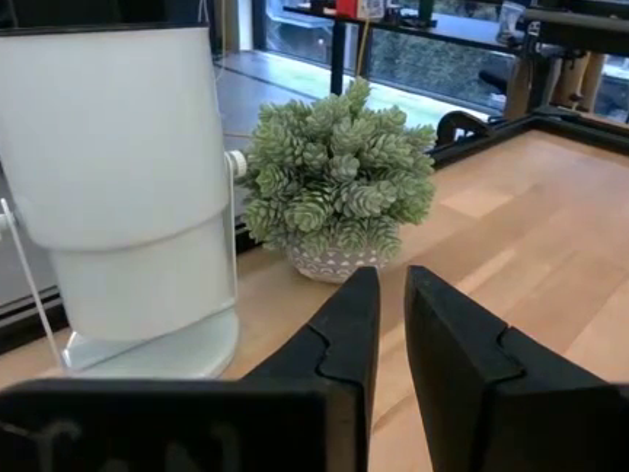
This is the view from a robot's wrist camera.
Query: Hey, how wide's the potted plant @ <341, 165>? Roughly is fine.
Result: 118 millimetres
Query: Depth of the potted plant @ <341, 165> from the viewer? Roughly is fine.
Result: 294 millimetres
